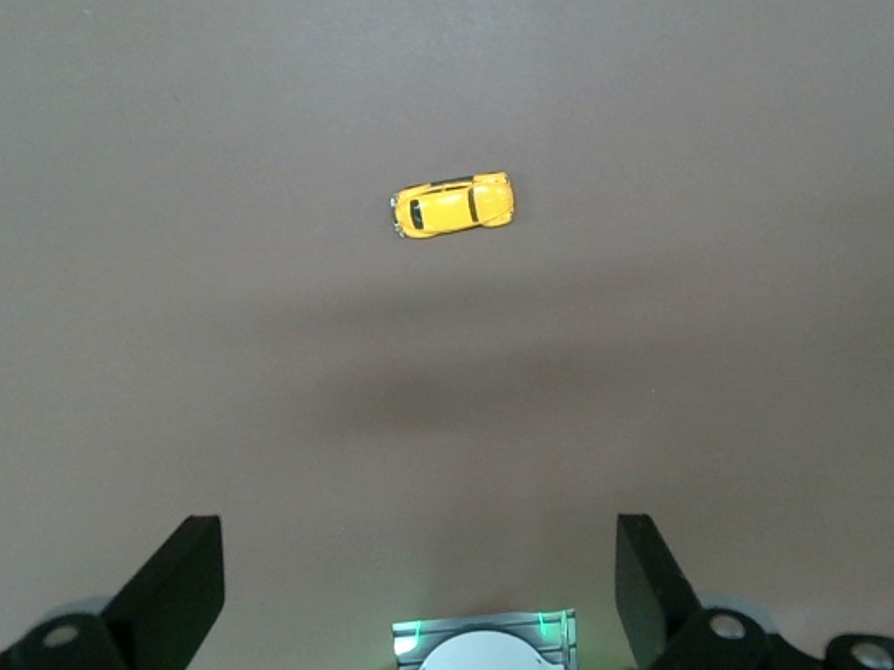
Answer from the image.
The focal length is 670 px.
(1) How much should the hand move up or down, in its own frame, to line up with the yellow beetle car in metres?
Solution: Up 0.083m.
